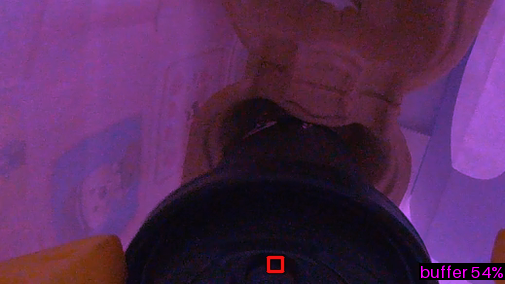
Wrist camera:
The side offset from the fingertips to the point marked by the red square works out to 0.7 cm left.
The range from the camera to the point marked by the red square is 8.4 cm.
